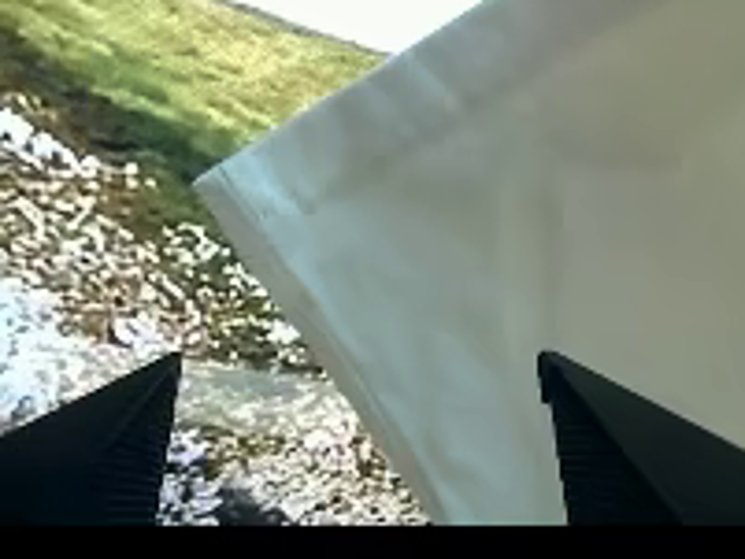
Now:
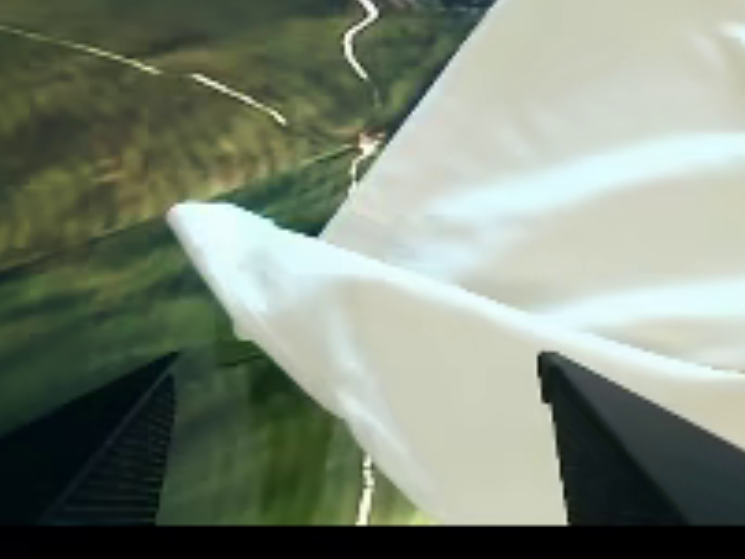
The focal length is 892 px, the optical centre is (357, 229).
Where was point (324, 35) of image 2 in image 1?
out of view
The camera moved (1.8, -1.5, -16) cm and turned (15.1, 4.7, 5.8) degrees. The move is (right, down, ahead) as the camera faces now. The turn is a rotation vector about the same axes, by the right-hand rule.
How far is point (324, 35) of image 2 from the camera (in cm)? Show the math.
Match in image 1: out of view, so can't triangulate
Estimated depth ≈ 36.8 cm
